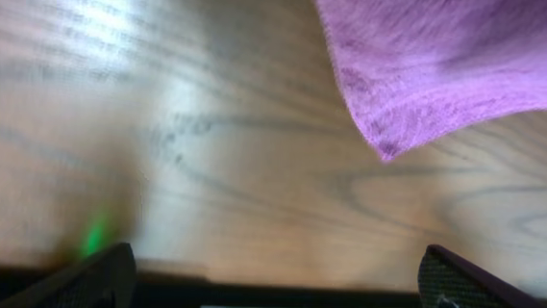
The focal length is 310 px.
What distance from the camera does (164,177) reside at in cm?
17.9

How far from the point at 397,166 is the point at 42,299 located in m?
0.184

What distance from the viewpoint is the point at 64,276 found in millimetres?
70

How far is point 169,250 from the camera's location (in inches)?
9.46

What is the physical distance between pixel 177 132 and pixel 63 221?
11.0 centimetres

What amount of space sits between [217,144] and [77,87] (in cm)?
6.8

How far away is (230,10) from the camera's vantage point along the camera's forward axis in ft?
0.379

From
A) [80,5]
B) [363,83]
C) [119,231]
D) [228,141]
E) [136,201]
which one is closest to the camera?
[80,5]

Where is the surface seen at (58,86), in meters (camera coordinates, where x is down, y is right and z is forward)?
(-0.029, -0.091, 0.130)

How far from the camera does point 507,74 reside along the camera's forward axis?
0.467 ft

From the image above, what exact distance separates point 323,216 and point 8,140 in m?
0.190

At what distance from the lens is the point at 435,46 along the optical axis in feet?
0.426

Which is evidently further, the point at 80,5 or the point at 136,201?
the point at 136,201

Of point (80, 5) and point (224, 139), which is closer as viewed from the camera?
point (80, 5)

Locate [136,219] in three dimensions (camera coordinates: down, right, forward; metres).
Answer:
(0.043, -0.091, 0.206)

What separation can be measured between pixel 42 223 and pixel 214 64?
16.1cm

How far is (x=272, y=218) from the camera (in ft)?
0.731

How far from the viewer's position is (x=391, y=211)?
23.5 centimetres

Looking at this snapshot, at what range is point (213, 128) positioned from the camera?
0.157 metres

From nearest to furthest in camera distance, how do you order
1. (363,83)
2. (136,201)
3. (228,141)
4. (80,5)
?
(80,5)
(363,83)
(228,141)
(136,201)

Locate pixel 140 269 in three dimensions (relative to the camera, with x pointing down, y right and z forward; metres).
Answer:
(0.094, -0.109, 0.257)

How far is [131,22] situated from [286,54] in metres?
0.061

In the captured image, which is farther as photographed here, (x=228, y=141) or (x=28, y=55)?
(x=228, y=141)
